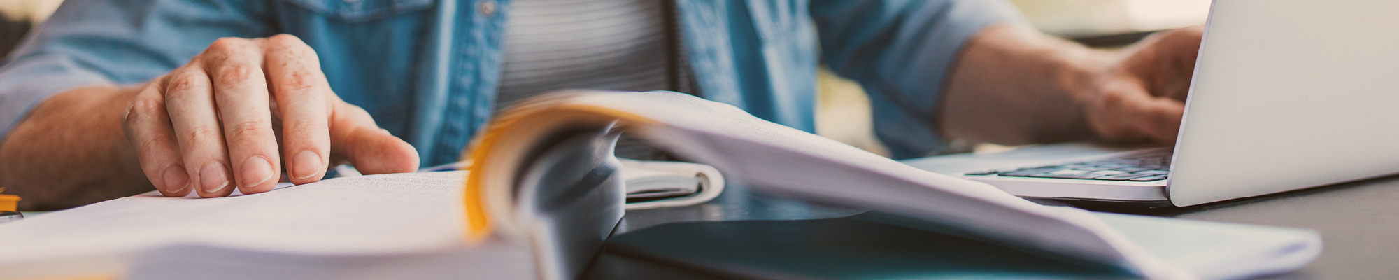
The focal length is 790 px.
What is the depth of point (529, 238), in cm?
20.7
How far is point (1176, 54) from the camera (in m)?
0.57
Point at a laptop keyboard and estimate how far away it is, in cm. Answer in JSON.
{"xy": [1098, 169], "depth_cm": 39.6}
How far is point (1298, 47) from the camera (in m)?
0.33
